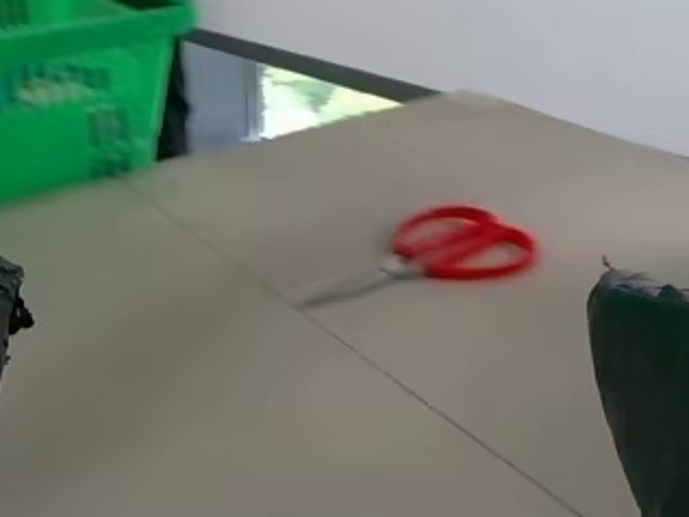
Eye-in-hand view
Query: How far away does the spot at pixel (677, 357) sit from the point where this was shot (cm)?
Result: 8.7 cm.
Query: Give me the range from the camera to the spot at pixel (138, 59). Give it in cm.
Result: 63.3 cm.
Query: Please identify which of the spot at pixel (38, 90) and the spot at pixel (524, 292) is nearest the camera.
Result: The spot at pixel (524, 292).
Query: The spot at pixel (472, 448) and the spot at pixel (420, 220): which one is nearer to the camera?
Result: The spot at pixel (472, 448).
Query: Give the depth of the spot at pixel (253, 270) relative to the camera. Give it in cm.
Result: 52.4 cm.
Query: If I drew a straight line from the spot at pixel (420, 220) to the spot at pixel (253, 270), how long would it be (cm)?
Result: 12.2 cm.
Query: Measure how far the spot at pixel (138, 59) and the spot at pixel (472, 448) are from each other. Give it in cm.
Result: 39.9 cm.
